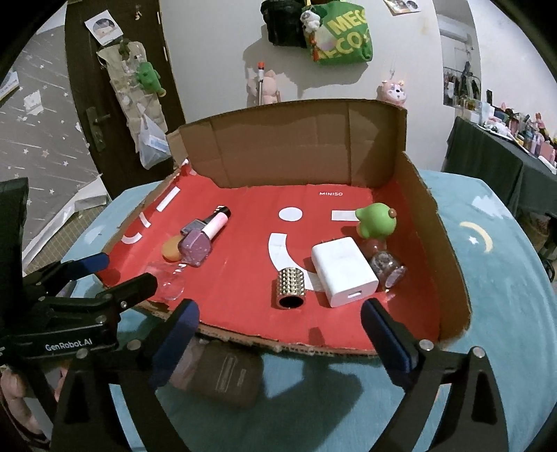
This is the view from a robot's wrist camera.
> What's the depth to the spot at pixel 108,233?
Around 36 cm
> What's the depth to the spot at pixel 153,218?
Around 28 cm
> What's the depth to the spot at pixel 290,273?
Around 19 cm
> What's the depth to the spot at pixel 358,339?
Around 15 cm
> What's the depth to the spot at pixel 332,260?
Around 19 cm
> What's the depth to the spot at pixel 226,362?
Around 14 cm
